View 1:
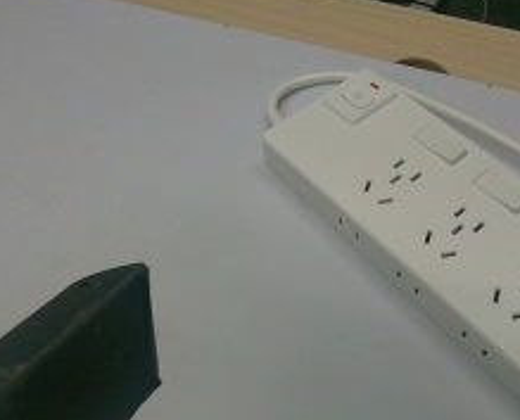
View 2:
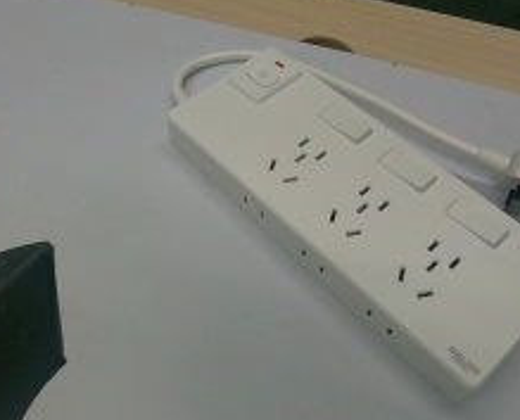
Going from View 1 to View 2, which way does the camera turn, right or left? right
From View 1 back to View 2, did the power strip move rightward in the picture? no
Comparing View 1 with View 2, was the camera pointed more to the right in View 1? no
